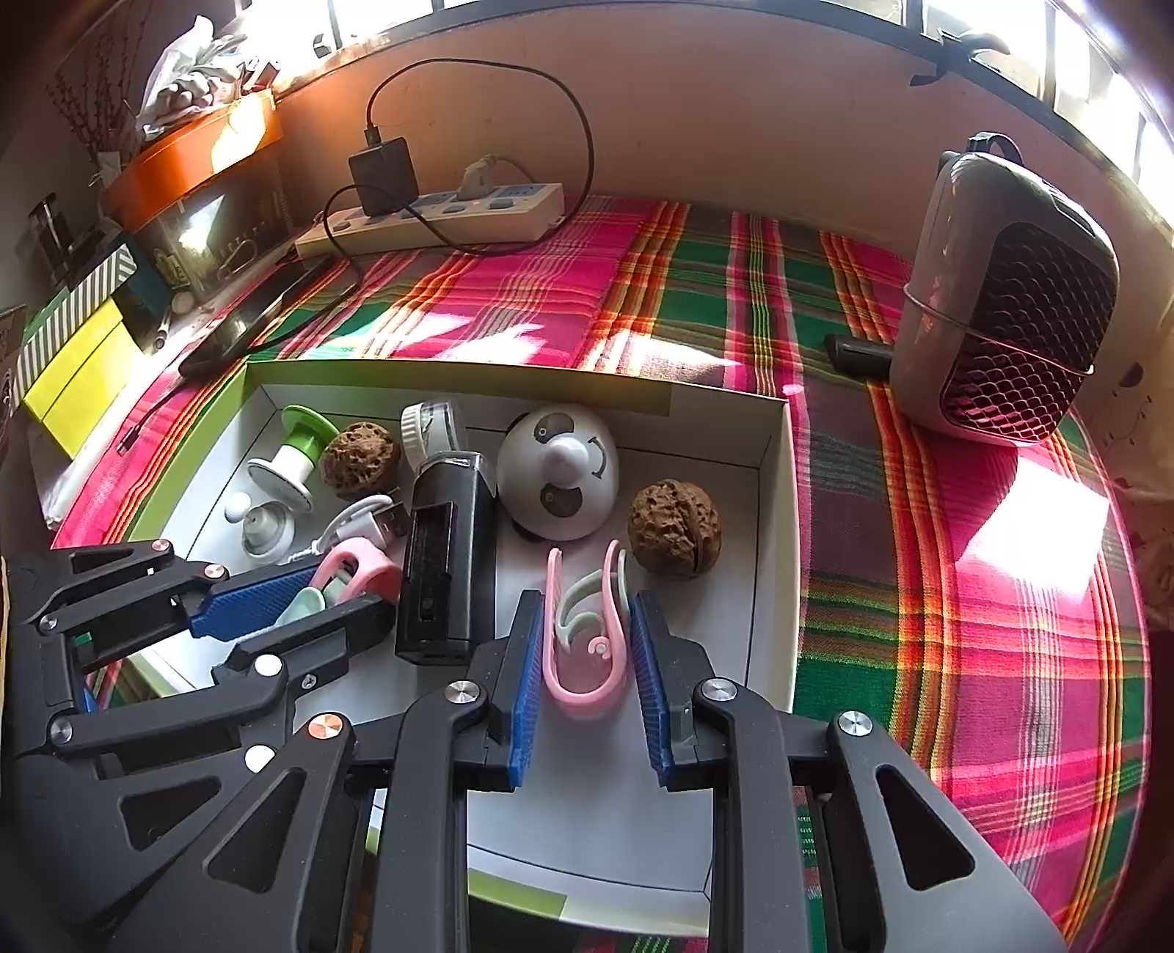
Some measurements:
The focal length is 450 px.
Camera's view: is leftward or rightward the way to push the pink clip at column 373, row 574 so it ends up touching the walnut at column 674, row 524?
Rightward.

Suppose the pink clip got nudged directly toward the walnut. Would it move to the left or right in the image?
Right.

